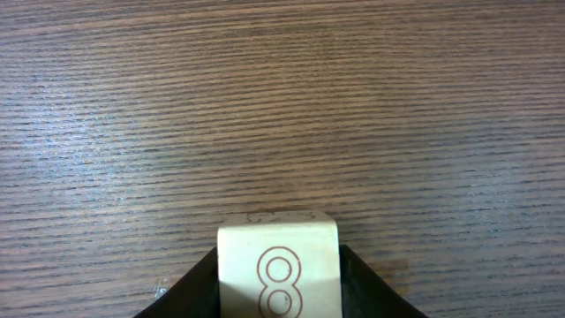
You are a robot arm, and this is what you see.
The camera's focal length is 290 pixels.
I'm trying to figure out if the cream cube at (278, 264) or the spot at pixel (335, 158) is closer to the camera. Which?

the cream cube at (278, 264)

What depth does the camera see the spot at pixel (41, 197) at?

Estimated at 10.0 centimeters.

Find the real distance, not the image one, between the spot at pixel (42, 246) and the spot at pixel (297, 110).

10.2 centimeters

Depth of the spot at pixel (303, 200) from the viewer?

About 10.4 centimeters.

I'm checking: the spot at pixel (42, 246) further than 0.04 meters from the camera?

Yes

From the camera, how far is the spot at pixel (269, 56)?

That's 10.9 centimeters.

